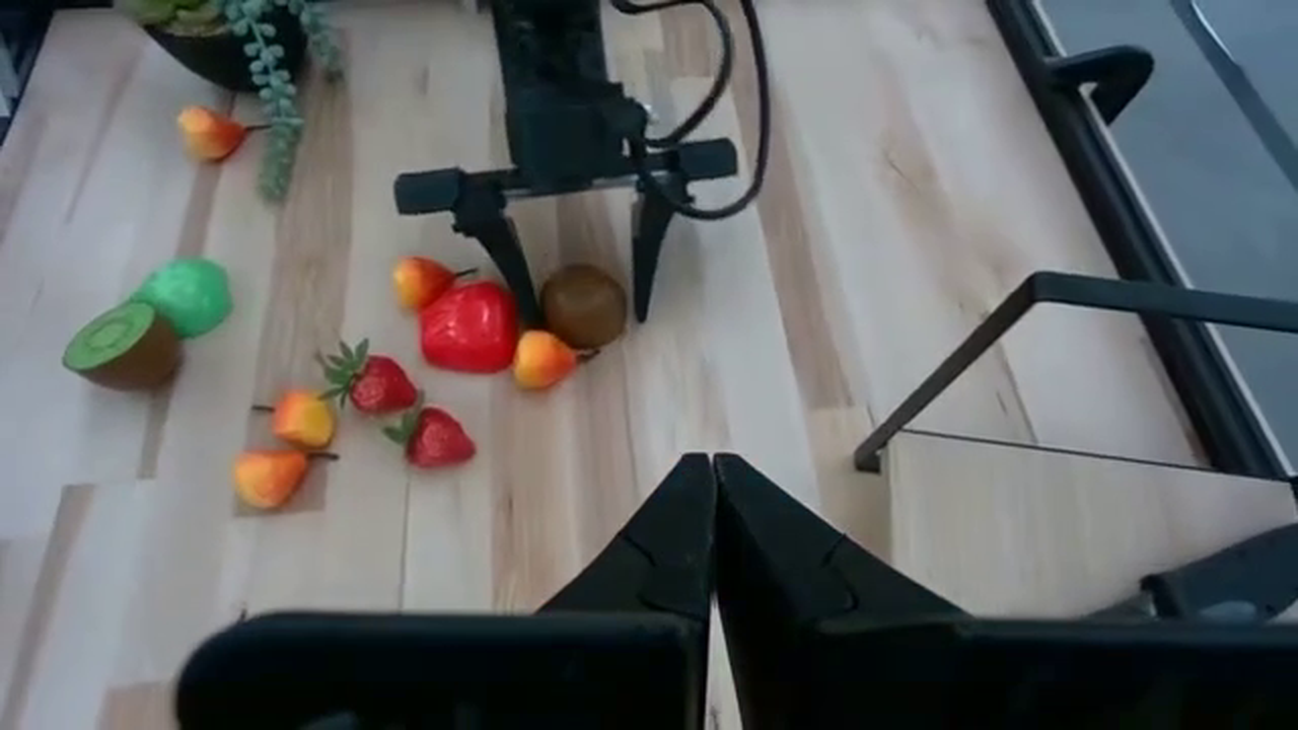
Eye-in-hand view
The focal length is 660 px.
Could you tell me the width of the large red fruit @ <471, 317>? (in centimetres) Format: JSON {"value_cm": 5.4}
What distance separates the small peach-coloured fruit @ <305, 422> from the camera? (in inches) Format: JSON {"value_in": 13.3}
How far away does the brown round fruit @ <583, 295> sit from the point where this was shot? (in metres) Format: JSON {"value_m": 0.372}
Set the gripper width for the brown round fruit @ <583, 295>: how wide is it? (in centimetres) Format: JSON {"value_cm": 4.7}
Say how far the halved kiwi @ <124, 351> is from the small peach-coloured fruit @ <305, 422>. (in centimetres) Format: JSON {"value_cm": 9.9}
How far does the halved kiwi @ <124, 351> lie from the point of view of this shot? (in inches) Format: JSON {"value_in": 13.2}
